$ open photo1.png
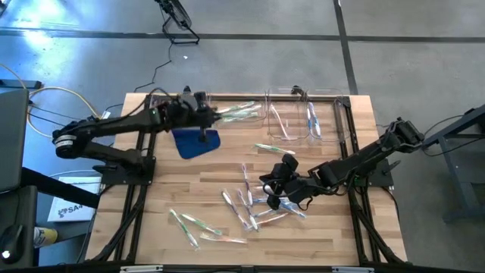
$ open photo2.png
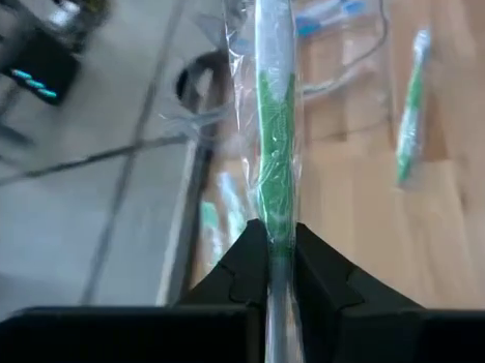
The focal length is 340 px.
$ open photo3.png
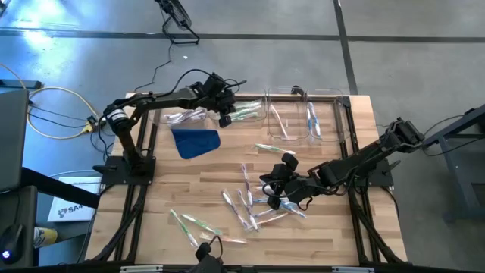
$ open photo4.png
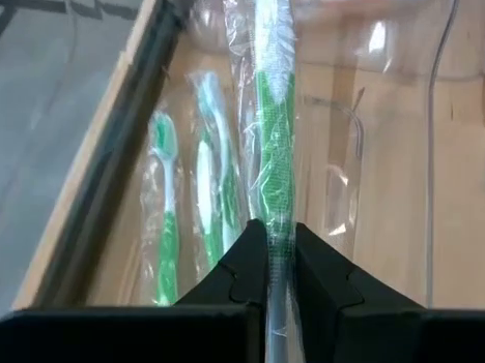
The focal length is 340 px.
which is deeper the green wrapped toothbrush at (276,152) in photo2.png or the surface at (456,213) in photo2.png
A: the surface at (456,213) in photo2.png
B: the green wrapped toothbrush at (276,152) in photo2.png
A
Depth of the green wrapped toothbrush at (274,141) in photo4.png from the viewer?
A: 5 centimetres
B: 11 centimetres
B
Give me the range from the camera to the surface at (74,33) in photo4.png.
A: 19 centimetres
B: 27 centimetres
B
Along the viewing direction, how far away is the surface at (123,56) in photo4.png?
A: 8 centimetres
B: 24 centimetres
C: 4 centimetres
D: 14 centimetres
B
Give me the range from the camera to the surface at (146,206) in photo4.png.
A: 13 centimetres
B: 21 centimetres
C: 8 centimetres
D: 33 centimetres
B
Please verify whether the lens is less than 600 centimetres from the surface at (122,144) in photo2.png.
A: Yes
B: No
A
